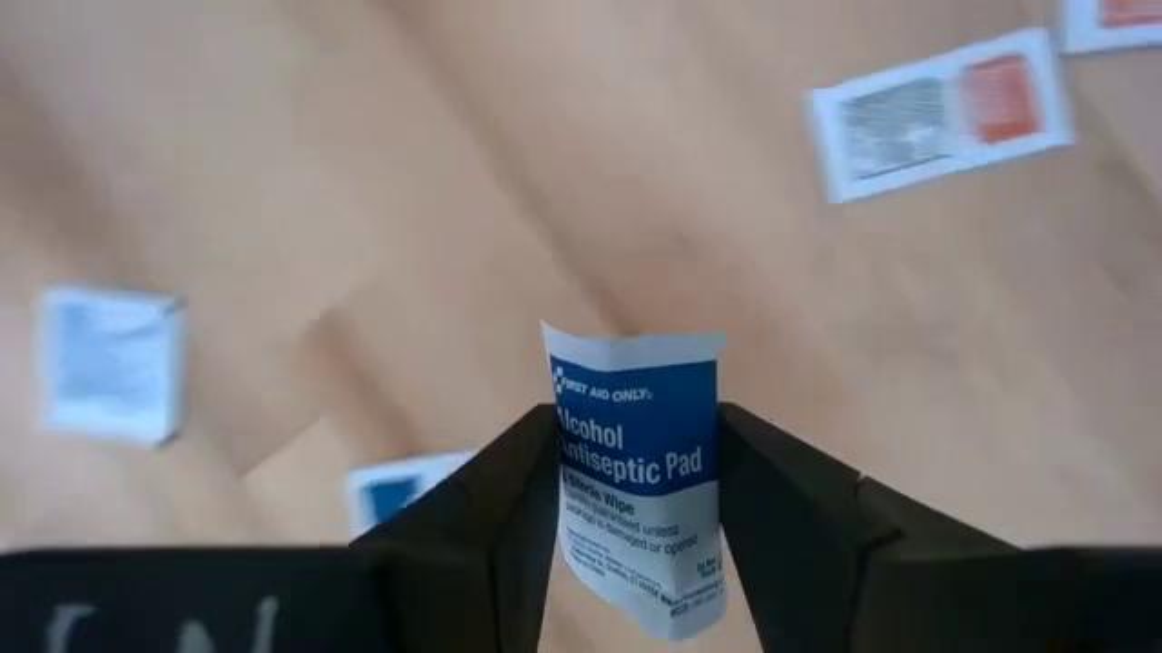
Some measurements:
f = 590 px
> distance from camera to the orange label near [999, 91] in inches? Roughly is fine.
6 inches
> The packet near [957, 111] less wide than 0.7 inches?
No
